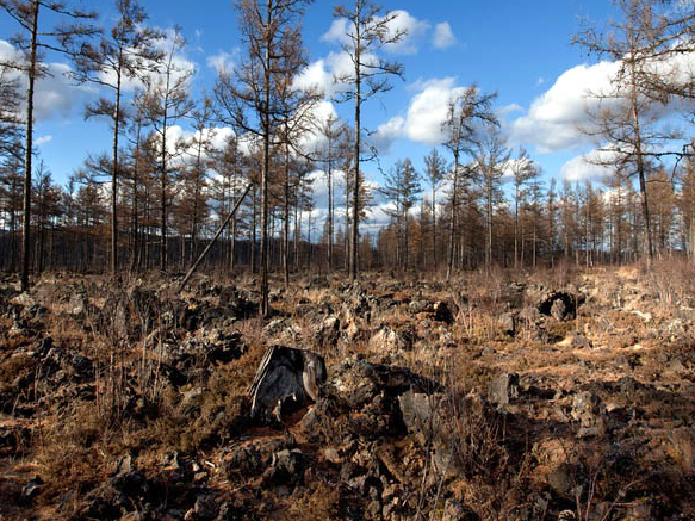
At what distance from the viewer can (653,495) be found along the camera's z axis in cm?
478

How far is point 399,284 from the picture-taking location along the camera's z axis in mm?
19688

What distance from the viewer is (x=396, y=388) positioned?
667 centimetres

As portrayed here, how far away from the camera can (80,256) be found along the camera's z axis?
50060mm

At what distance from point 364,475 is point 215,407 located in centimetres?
217

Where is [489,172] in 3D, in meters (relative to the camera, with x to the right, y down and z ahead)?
(8.88, -5.63, 30.48)

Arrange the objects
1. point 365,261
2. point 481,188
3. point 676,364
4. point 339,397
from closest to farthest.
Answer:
point 339,397
point 676,364
point 481,188
point 365,261

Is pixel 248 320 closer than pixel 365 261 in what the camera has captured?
Yes

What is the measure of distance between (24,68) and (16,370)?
11.3 metres

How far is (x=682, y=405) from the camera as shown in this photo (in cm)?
636

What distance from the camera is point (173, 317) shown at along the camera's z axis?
9716 mm

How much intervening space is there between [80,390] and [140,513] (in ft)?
10.2

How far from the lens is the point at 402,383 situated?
6760 mm

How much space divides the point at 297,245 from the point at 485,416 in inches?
1418

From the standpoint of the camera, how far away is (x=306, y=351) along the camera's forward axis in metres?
7.69

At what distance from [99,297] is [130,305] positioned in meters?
4.06

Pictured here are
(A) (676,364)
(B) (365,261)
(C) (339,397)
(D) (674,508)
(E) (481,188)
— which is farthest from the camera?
(B) (365,261)

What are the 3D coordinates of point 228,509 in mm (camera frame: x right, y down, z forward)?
(-1093, 2256, 4774)

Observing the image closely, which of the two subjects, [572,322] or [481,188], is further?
[481,188]

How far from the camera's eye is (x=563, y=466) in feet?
16.8

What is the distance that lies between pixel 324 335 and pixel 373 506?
5012 millimetres

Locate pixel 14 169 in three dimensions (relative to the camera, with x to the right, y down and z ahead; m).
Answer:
(-18.03, -5.00, 26.43)

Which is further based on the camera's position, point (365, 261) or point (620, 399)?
point (365, 261)
